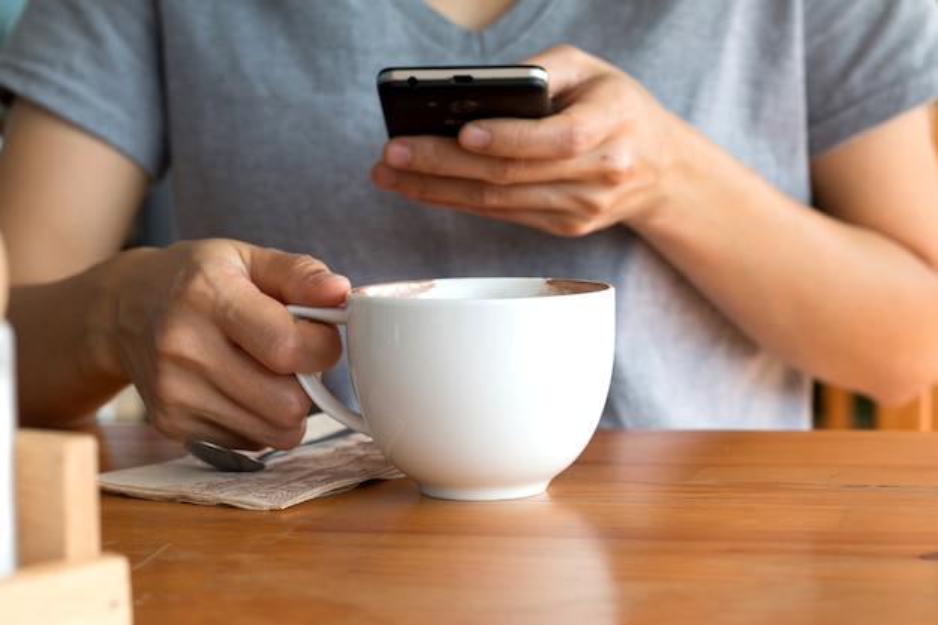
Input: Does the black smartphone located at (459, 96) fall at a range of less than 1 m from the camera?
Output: yes
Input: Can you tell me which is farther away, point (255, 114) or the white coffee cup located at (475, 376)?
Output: point (255, 114)
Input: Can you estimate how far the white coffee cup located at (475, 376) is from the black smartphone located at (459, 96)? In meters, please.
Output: 0.213
